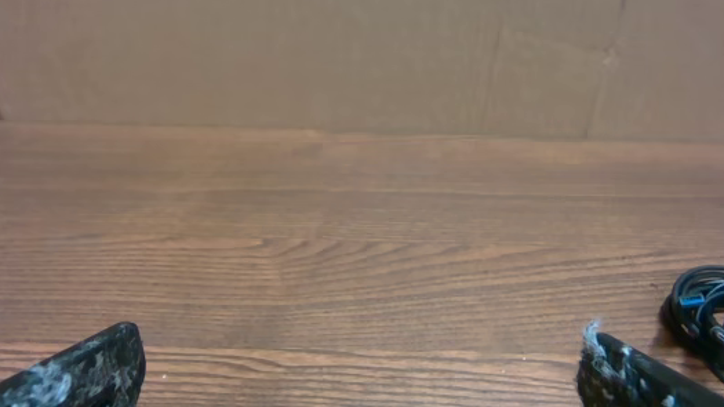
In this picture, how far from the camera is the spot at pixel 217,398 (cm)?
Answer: 27.1cm
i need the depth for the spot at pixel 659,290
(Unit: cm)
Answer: 35.7cm
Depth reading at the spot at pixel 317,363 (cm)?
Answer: 29.3cm
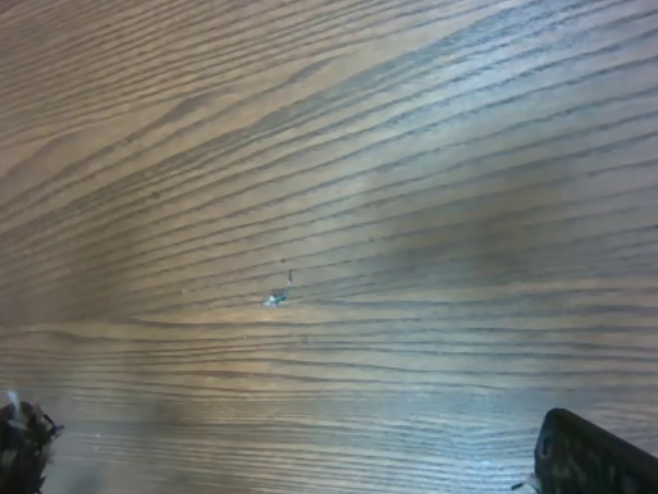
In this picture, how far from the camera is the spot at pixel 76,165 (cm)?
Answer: 30.0cm
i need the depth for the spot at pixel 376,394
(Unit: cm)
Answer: 26.6cm
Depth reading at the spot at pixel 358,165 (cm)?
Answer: 24.7cm
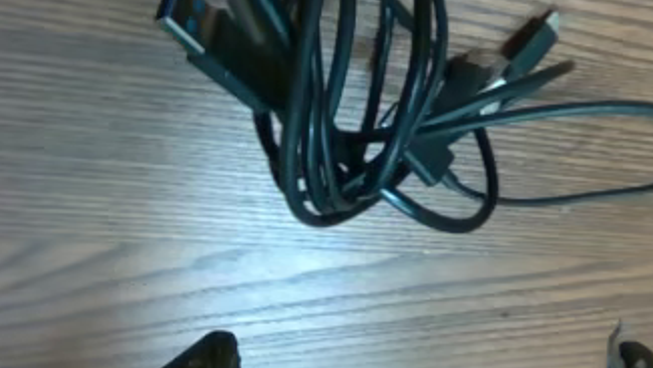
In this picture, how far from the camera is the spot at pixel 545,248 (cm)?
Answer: 31.0cm
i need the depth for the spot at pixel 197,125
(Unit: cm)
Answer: 26.3cm
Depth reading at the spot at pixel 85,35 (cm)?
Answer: 24.1cm
